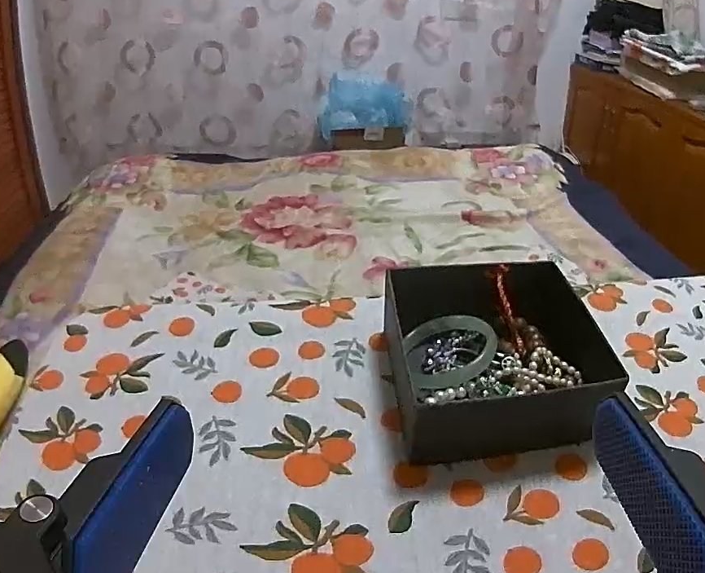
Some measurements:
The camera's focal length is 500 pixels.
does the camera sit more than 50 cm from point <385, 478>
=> no
